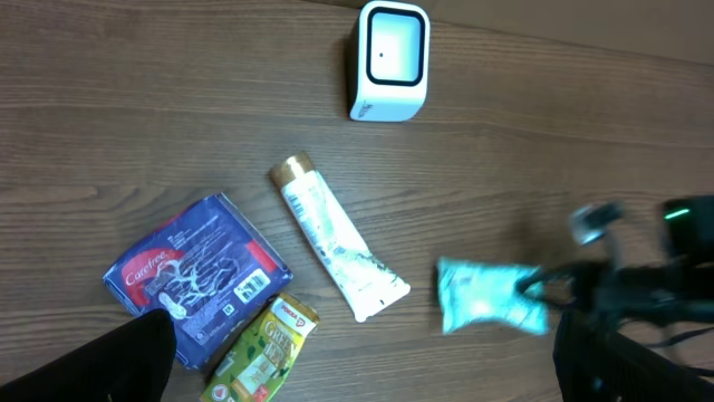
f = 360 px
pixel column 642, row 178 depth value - 0.620 meters.
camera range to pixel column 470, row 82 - 0.543 meters.
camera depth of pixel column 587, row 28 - 0.627 meters.
